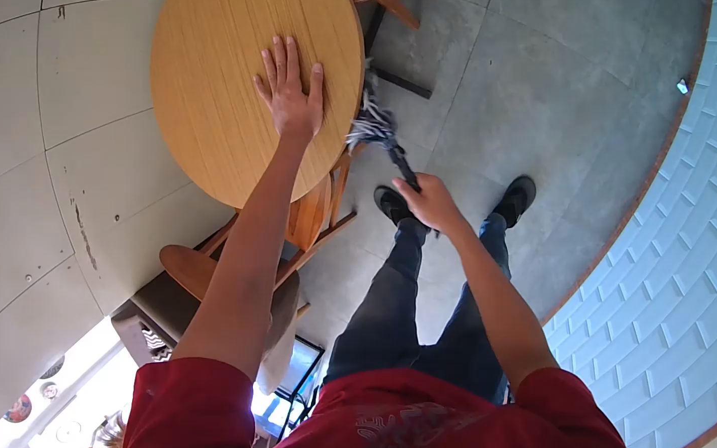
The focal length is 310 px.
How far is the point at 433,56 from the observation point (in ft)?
3.208

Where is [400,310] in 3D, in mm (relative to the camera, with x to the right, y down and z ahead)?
(104, 215, 742)

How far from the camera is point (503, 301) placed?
43.2 centimetres

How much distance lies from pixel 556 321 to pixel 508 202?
0.605 m

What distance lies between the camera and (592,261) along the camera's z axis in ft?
3.399

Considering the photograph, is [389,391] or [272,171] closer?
[272,171]

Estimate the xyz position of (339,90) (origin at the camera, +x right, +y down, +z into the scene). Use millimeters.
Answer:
(-30, -207, 454)

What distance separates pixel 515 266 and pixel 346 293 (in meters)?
0.943

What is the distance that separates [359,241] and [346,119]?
1075 millimetres

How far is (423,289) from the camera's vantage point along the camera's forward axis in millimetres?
1565

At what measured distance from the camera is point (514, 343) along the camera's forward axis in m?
0.397

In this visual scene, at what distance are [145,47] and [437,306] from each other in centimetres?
162.5

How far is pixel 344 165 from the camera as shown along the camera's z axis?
3.458ft

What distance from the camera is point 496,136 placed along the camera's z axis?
3.355 ft

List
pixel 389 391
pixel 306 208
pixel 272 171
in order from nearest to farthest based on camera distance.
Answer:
1. pixel 272 171
2. pixel 389 391
3. pixel 306 208

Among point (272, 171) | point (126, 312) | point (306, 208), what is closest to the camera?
point (272, 171)

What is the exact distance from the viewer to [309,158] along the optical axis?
53.7 centimetres

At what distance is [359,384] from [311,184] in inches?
14.49

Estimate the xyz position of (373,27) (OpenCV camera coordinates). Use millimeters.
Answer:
(53, -720, 978)

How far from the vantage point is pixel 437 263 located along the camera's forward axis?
1.454 metres

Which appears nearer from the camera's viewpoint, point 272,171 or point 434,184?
point 272,171

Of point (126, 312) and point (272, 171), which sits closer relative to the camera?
point (272, 171)

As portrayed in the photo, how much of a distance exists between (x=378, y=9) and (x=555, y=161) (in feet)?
2.832
